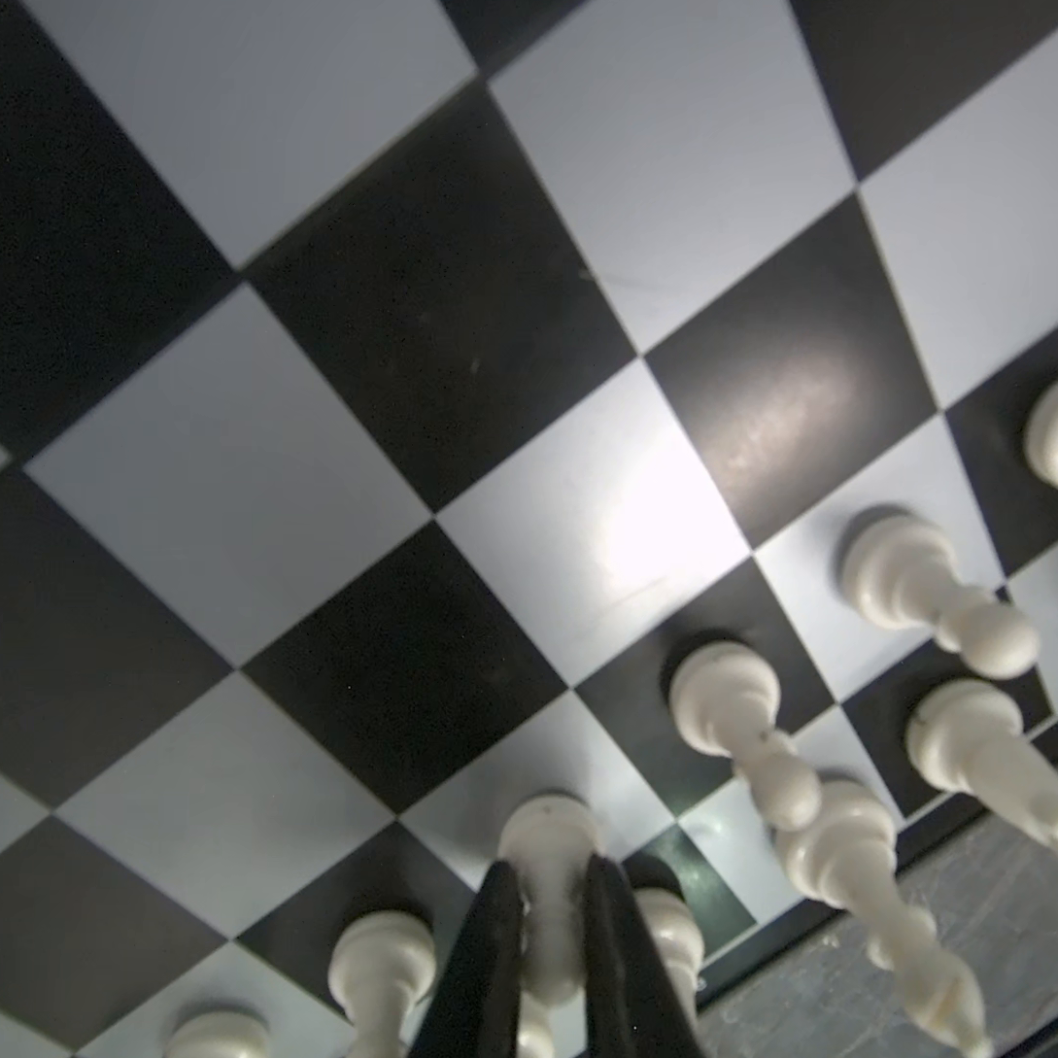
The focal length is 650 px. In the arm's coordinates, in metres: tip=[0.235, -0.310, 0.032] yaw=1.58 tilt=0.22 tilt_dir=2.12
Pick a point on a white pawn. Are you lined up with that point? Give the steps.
White pawn: at (549, 833)
Spot straight below the gripper: (550, 895)
Offset right in the picture ~ 0.000 m
Offset up in the picture ~ 0.007 m
Picture right, in the arm's axes = (cos(yaw), sin(yaw)) = (cos(1.58), sin(1.58)) = (-0.009, 1.000)
Picture up, in the arm's axes = (-sin(yaw), cos(yaw)) = (-1.000, -0.009)
Move = offset right * picture right + offset up * picture up = 0.000 * (-0.009, 1.000) + 0.007 * (-1.000, -0.009) = (-0.007, 0.000) m
Target = tip + move = (0.235, -0.310) + (-0.007, 0.000) = (0.228, -0.310) m
Length of the move = sqrt((-0.007)**2 + 0.000**2) = 0.007 m
Lined up (within 0.02 m)? 0.007 < 0.02, so yes
